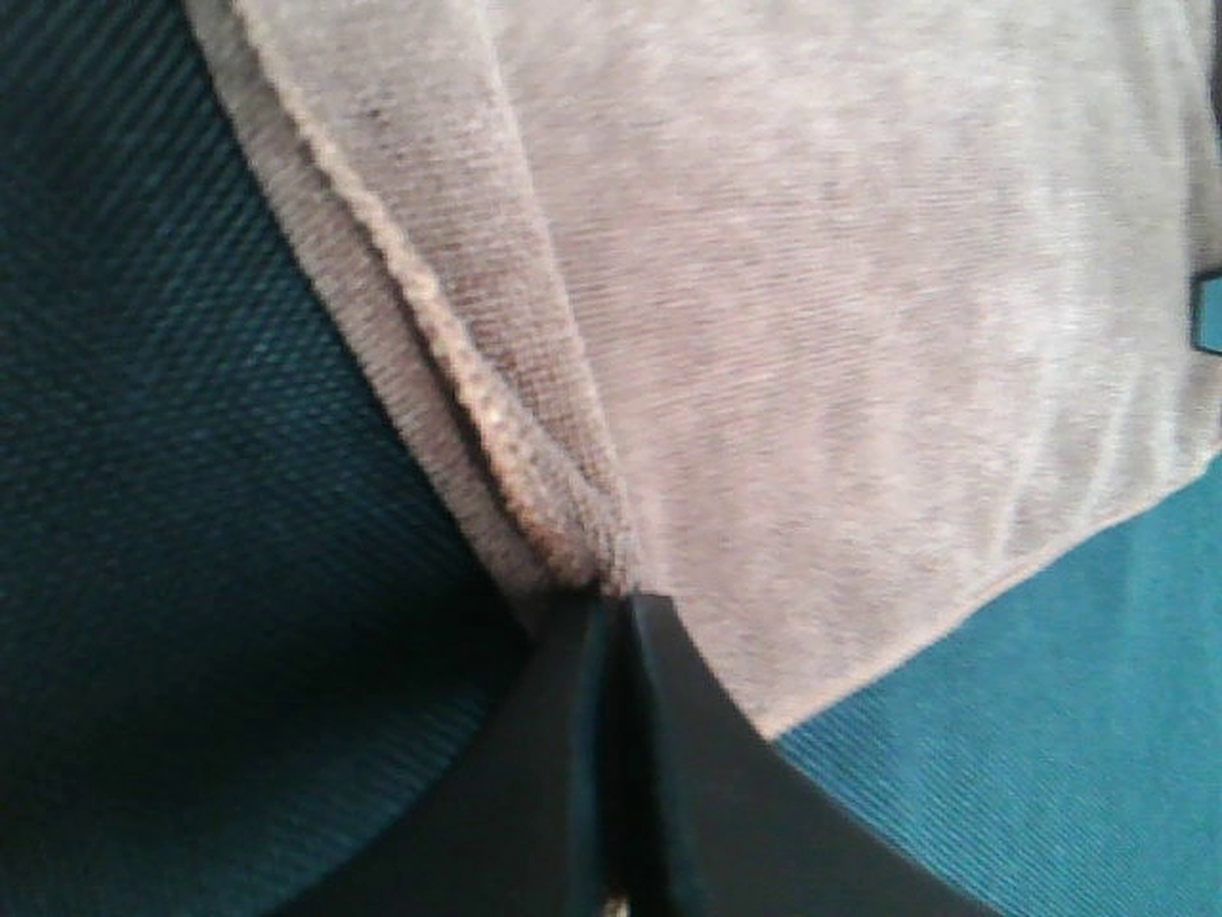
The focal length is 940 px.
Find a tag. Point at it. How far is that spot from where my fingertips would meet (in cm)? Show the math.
Where the fingertips would meet: pixel (606, 664), depth: about 12.1 cm
Tag: pixel (1207, 297), depth: about 27.0 cm
Forward = object depth - fingertip depth = 27.0 - 12.1 = 14.9 cm
Right of the fingertips: about 17.0 cm
Down from the fingertips: about -6.6 cm
Straight-line distance = sqrt(forward^2 + right^2 + down^2) = sqrt(14.9^2 + 17.0^2 + (-6.6)^2) = 23.5 cm
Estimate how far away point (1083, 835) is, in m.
0.233
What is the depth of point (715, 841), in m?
0.067
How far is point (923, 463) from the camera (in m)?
0.181
